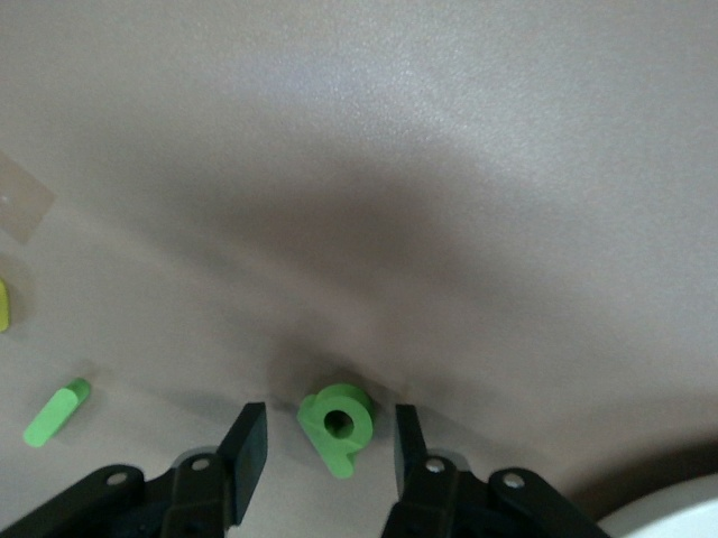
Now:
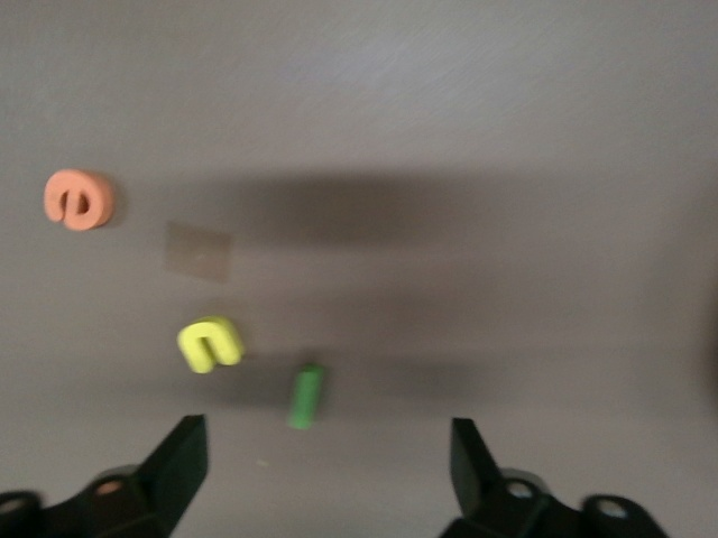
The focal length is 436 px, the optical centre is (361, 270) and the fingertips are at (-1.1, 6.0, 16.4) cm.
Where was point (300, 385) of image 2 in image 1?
[55, 401]
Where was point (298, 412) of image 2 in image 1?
[40, 428]
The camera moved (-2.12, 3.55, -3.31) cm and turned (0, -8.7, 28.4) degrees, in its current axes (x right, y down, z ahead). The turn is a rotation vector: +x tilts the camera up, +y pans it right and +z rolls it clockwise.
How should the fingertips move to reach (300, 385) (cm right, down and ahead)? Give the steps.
Same point in image 1: (55, 401)
Lens distortion: small
With the camera's turn undone = (55, 401) rotated by (0, 8.7, -28.4) degrees = (231, 496)
Shift in y = 496 − 385 = 111 px
Pixels from centre = 496 − 270 = 226 px
Depth = (focal length × move down − pixels from centre × move ahead) / shift = (436 × 3.55 − 226 × (-3.31)) / 111 = (1547.8 − (-748.06)) / 111 = 2295.86 / 111 = 20.7 cm
Right of the camera = (x − centre x) × depth / focal length = (300 − 361) × 20.7 / 436 = -2.9 cm
Down from the camera = (y − centre y) × depth / focal length = (385 − 270) × 20.7 / 436 = 5.5 cm
From the fingertips = (right, down, depth) − fingertips = (-2.9, 5.5, 20.7) − (-1.1, 6.0, 16.4) = (-1.8, -0.5, 4.3) cm
Between the fingers? no
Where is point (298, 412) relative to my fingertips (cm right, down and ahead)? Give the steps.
Same point in image 1: (40, 428)
Lens distortion: small
With the camera's turn undone = (40, 428) rotated by (0, 8.7, -28.4) degrees = (231, 524)
Shift in y = 524 − 412 = 112 px
Pixels from centre = 524 − 270 = 254 px
Depth = (focal length × move down − pixels from centre × move ahead) / shift = (436 × 3.55 − 254 × (-3.31)) / 112 = (1547.8 − (-840.74)) / 112 = 2388.54 / 112 = 21.3 cm
Right of the camera = (x − centre x) × depth / focal length = (298 − 361) × 21.3 / 436 = -3.1 cm
Down from the camera = (y − centre y) × depth / focal length = (412 − 270) × 21.3 / 436 = 6.9 cm
From the fingertips = (right, down, depth) − fingertips = (-3.1, 6.9, 21.3) − (-1.1, 6.0, 16.4) = (-2.0, 0.9, 4.9) cm
Between the fingers? no
